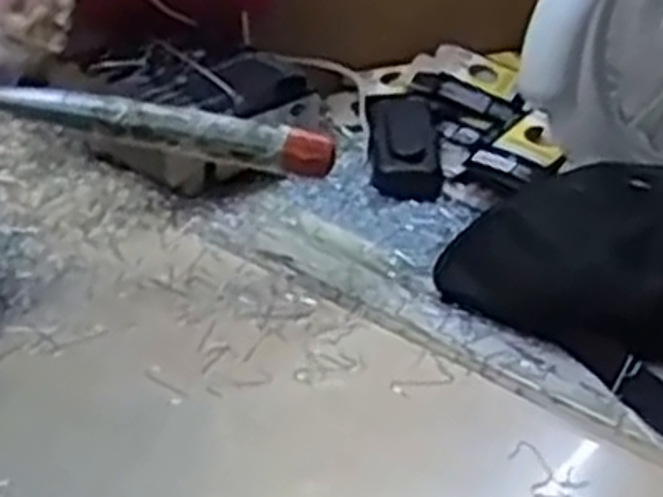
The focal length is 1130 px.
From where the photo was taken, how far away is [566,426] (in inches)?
23.54

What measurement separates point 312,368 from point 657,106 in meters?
0.334

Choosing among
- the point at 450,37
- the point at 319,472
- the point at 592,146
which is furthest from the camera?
the point at 450,37

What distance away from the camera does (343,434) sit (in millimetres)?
595

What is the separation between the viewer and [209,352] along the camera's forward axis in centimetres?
65.2

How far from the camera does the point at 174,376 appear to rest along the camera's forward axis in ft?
2.094

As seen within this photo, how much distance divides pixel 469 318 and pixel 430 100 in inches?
10.29

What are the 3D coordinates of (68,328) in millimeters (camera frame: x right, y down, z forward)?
(-152, 47, 681)

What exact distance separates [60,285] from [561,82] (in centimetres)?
34.0

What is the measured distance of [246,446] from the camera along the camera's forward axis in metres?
0.590

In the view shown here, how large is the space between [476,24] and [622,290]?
1.303ft

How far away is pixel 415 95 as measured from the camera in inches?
34.68

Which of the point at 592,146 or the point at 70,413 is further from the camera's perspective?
the point at 592,146

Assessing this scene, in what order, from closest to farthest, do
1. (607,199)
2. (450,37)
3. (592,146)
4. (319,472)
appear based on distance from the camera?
(319,472) < (607,199) < (592,146) < (450,37)

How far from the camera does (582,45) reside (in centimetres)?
72.8

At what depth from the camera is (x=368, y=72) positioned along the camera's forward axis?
92.9 cm

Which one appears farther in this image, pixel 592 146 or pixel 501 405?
pixel 592 146

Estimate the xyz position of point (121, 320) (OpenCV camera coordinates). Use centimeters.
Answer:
(-12.2, 4.3, 68.3)

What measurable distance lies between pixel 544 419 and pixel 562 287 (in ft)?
0.253

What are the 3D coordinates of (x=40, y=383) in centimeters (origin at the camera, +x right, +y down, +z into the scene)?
(-15.8, 7.5, 64.3)

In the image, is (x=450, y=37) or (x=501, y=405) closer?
(x=501, y=405)

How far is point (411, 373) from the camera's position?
2.081ft

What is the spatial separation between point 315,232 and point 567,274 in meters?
0.200
